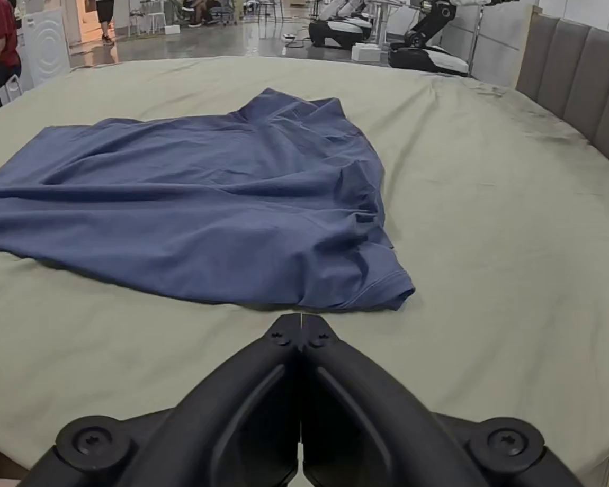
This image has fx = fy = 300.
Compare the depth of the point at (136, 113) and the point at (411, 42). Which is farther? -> point at (411, 42)
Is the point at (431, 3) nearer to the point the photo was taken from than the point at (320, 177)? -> no
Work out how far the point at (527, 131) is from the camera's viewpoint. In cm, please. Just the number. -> 57.8
